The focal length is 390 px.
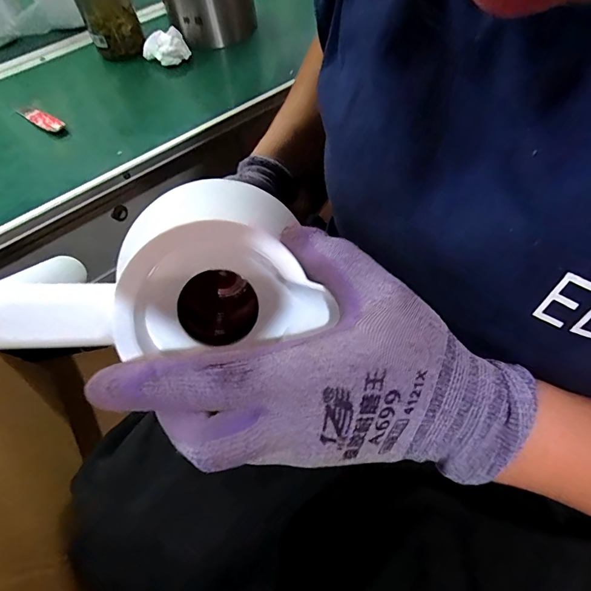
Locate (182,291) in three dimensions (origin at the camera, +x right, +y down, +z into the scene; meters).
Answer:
(-0.056, -0.002, 0.194)

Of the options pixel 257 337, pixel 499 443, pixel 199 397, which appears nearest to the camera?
pixel 199 397

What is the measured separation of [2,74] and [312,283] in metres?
0.729

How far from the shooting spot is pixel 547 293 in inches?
6.47

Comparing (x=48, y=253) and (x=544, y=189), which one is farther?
(x=48, y=253)

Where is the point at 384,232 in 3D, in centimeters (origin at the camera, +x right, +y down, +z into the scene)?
(5.2, -3.7, 22.5)

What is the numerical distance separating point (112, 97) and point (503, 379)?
30.25 inches

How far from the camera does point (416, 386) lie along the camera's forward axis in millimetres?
161

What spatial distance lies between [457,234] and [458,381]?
0.232 ft

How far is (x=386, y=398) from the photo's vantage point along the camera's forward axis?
0.519ft

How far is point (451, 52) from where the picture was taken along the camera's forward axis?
0.180 meters

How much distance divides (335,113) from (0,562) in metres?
0.373

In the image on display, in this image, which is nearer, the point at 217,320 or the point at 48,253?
the point at 217,320

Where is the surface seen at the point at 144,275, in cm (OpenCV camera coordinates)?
(-6.6, -0.9, 16.9)

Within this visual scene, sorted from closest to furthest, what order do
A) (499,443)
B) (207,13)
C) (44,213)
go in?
(499,443)
(44,213)
(207,13)

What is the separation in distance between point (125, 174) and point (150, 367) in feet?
1.223

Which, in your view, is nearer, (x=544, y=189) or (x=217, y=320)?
(x=544, y=189)

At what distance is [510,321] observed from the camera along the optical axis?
0.595ft

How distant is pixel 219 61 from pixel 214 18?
5.6 cm

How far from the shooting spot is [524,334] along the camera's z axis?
181mm

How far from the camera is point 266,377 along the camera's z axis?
148 millimetres

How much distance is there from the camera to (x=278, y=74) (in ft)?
2.524

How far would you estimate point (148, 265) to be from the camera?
0.553ft
